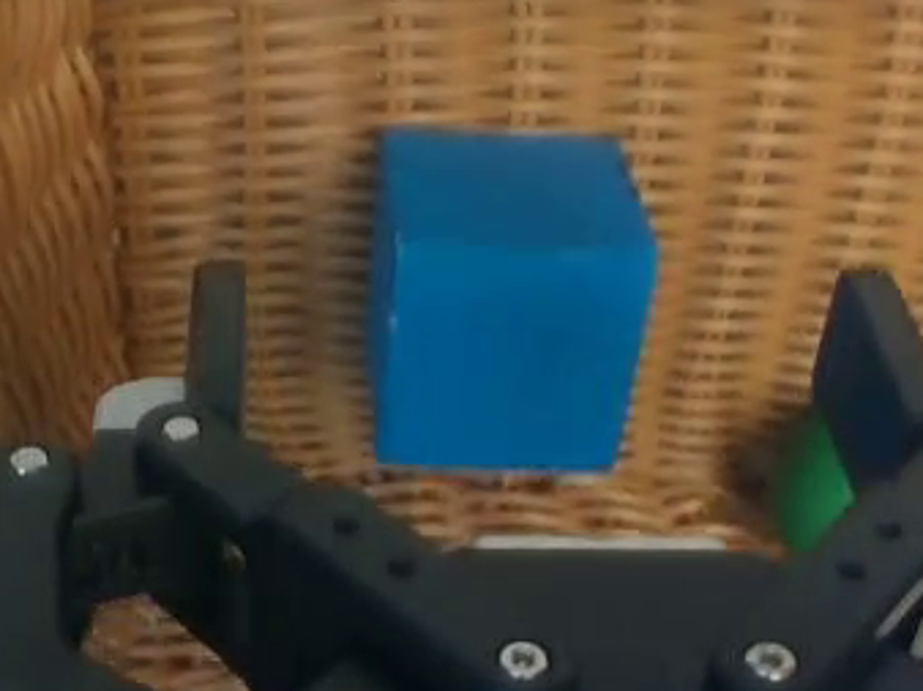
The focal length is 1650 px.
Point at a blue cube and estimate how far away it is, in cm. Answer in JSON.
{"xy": [512, 274], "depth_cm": 29.9}
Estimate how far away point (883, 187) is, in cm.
35.4
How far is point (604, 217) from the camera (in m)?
0.308
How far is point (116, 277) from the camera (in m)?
0.361
